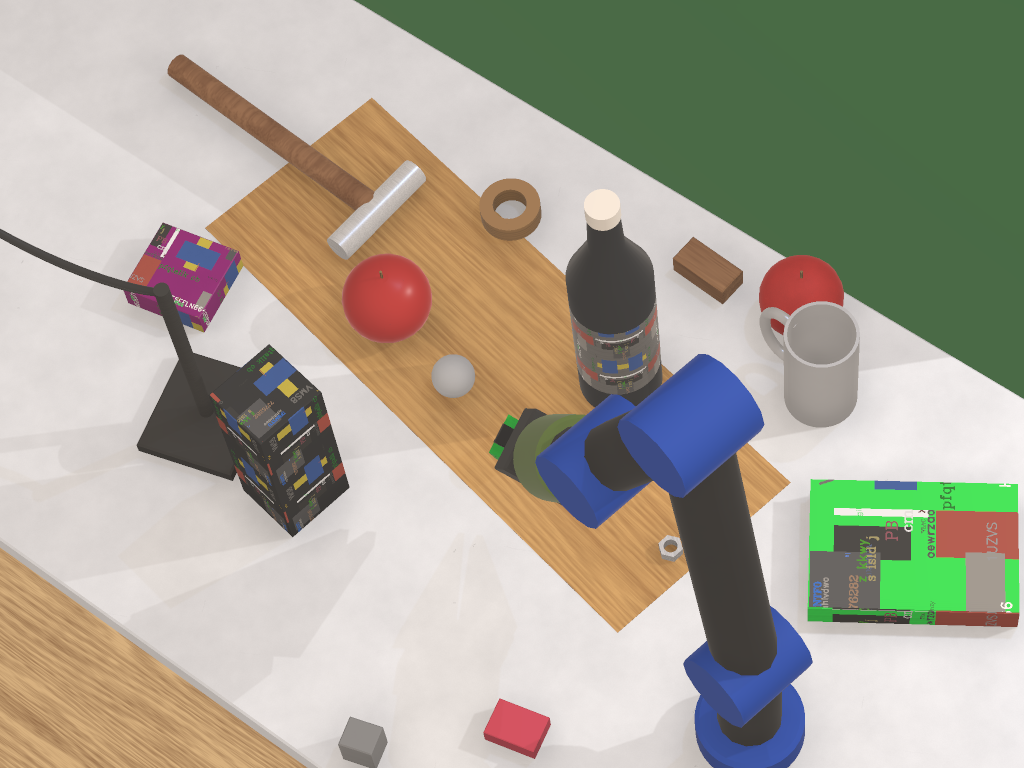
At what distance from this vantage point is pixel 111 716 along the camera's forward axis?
3461 mm

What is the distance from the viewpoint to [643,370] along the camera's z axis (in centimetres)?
262.8

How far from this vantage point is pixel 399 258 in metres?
2.71

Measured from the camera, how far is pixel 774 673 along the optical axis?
2.37 metres

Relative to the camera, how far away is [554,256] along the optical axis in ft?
9.09

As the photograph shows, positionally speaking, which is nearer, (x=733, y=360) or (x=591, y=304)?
(x=591, y=304)

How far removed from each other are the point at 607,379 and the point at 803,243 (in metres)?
0.80

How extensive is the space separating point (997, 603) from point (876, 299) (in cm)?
87.3

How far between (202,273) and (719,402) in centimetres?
80.8

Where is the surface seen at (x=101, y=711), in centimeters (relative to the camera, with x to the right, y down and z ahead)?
(-47.9, 38.2, 346.6)

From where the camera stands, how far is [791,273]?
266.1 cm

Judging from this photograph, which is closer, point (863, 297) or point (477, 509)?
point (477, 509)

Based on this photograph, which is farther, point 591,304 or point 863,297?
point 863,297

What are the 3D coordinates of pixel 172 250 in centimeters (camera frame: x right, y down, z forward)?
(-31.7, -12.5, 277.6)

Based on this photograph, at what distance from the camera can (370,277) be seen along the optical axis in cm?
268.9

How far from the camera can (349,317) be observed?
8.872 feet

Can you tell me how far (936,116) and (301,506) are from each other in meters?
0.79

